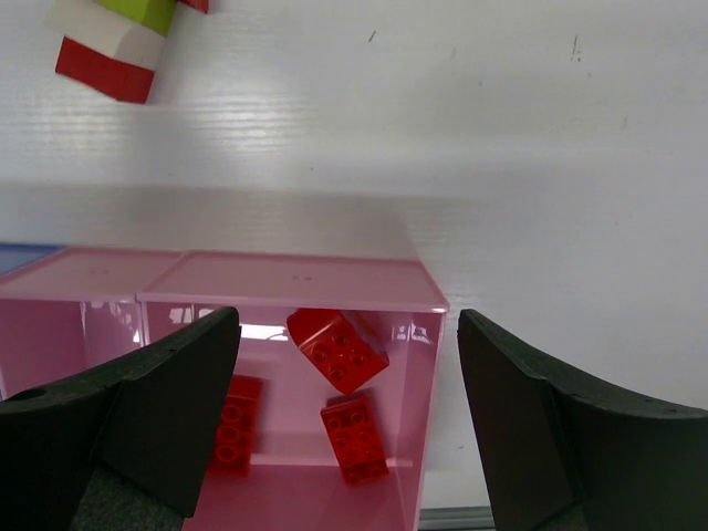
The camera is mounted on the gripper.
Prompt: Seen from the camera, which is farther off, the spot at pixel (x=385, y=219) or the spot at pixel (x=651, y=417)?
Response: The spot at pixel (x=385, y=219).

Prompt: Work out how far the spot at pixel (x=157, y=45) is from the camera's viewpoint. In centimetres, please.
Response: 23.0 cm.

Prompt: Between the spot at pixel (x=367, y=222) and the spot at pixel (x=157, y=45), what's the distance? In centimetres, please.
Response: 15.1 cm.

